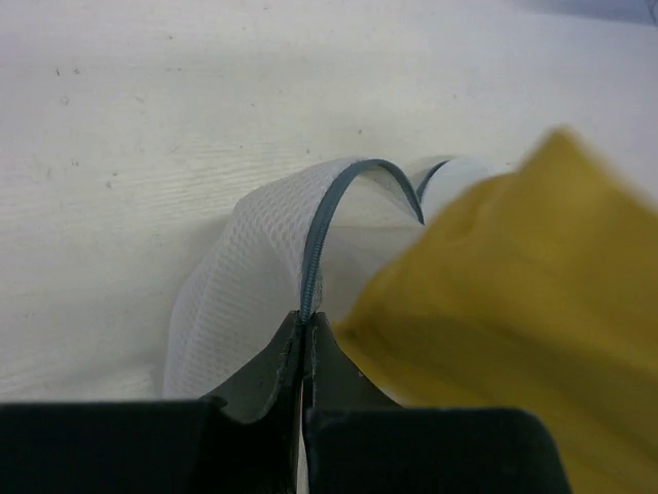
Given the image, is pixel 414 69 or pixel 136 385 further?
pixel 414 69

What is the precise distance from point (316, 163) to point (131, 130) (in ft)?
0.362

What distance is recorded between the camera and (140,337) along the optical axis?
8.36 inches

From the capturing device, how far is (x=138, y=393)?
211 millimetres

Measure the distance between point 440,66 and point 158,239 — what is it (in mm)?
251

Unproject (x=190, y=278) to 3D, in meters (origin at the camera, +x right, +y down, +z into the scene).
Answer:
(-0.079, 0.015, 0.218)

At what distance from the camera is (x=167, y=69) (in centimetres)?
22.1

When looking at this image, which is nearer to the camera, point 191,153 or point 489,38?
point 191,153

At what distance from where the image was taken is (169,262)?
22.0 centimetres

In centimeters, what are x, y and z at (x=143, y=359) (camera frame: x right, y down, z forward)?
(-10.3, 5.9, 21.3)

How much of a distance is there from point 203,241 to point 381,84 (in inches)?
6.73

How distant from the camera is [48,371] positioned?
193 millimetres

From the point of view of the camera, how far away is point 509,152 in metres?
0.358

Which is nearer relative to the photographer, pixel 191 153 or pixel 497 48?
pixel 191 153

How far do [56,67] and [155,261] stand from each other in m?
0.107

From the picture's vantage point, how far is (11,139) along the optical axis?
18.8cm

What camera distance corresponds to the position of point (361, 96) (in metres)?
0.283
